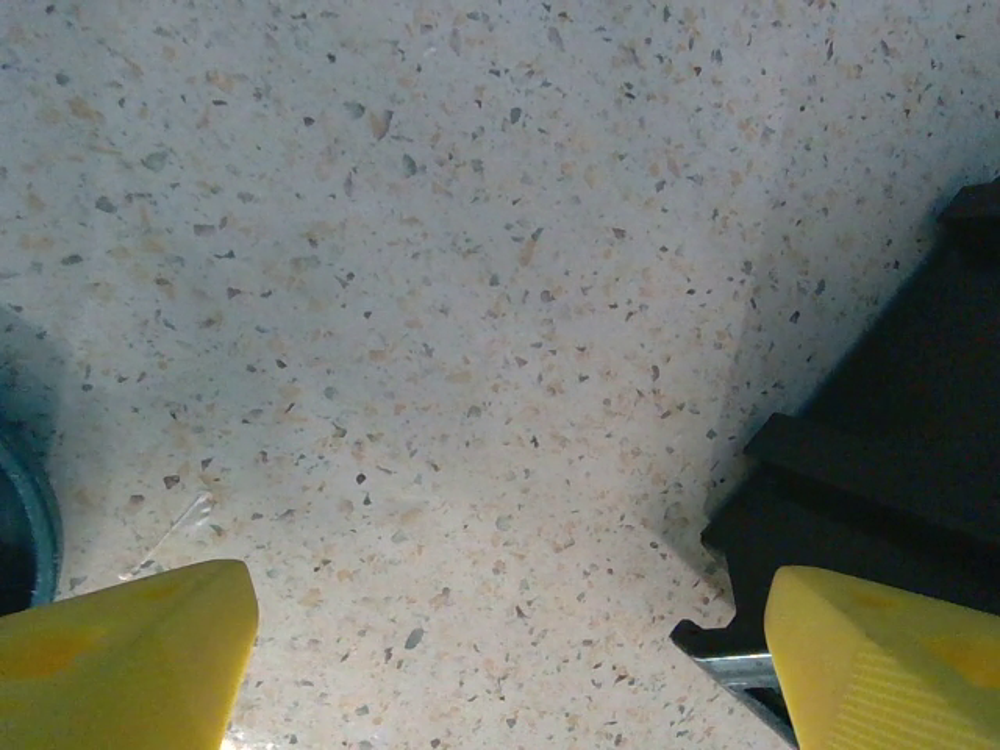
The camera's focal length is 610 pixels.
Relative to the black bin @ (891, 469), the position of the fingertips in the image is lower.
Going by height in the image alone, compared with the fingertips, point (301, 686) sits lower.
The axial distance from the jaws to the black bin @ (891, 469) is 4 cm.
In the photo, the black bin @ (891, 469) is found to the right of the gripper.
